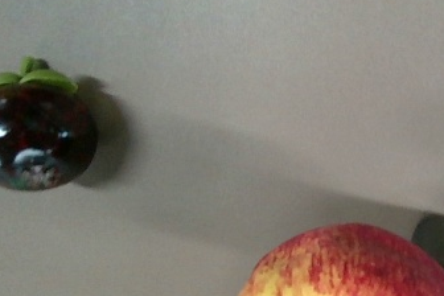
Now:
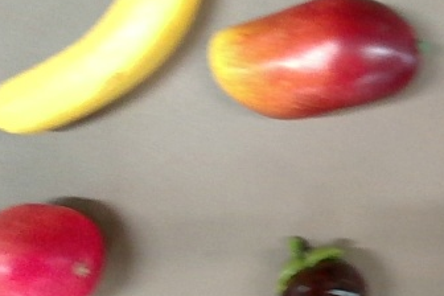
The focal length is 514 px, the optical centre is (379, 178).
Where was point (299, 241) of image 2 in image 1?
[32, 63]
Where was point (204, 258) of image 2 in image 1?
out of view
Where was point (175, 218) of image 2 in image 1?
out of view
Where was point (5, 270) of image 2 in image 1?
out of view
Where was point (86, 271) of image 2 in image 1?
out of view
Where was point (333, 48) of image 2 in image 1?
out of view
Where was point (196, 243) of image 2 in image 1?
out of view
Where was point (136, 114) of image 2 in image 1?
out of view
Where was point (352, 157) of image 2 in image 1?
out of view
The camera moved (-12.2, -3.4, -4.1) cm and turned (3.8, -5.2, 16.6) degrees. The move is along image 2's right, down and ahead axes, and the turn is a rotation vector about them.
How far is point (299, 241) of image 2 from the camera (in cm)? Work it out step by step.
Same point in image 1: (32, 63)
Lens distortion: too large to triangulate
Estimated depth: about 35.1 cm
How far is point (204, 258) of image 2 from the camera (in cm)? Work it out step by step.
Same point in image 1: out of view, so can't triangulate
Estimated depth: about 36.3 cm
